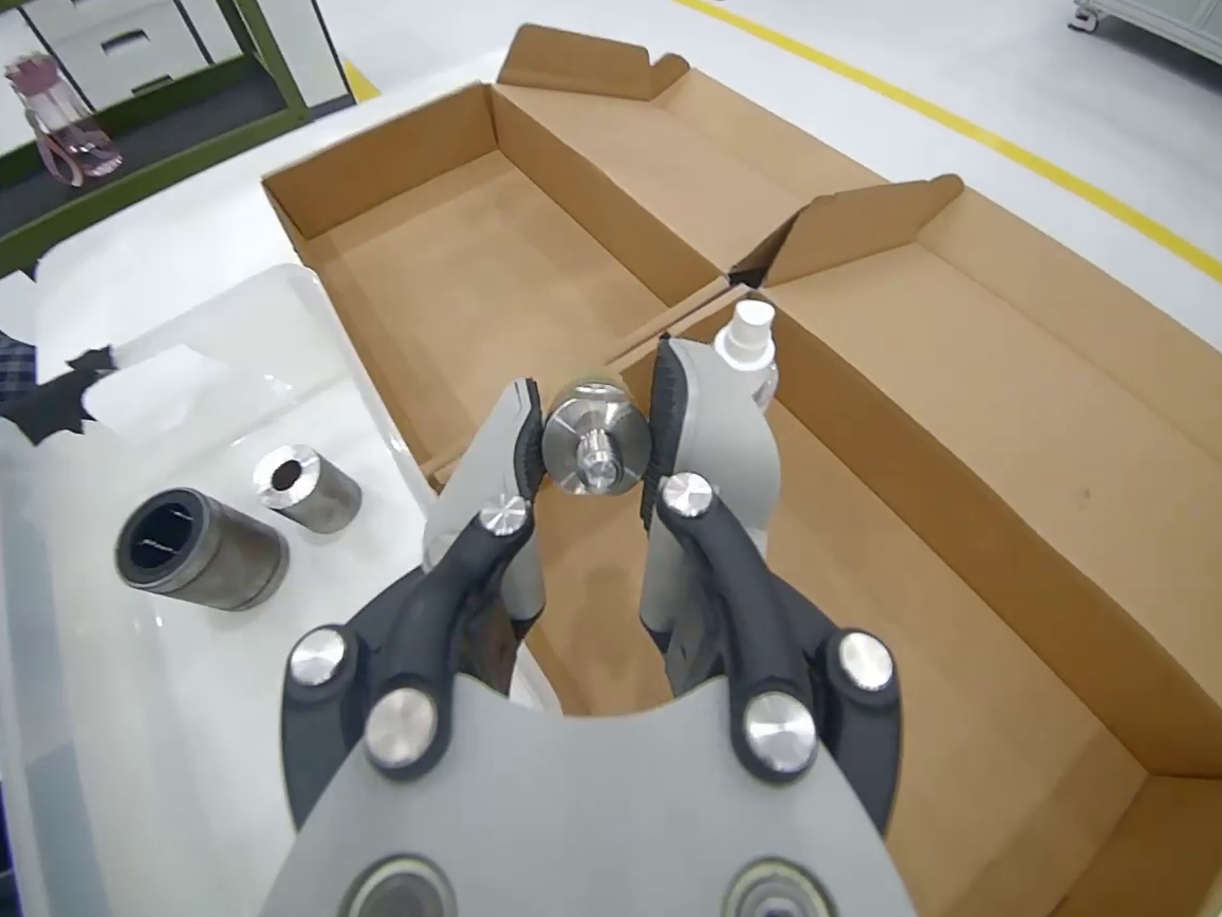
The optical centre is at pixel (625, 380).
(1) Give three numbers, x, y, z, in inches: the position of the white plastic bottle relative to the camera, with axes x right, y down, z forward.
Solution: (2.4, -0.6, 8.2)
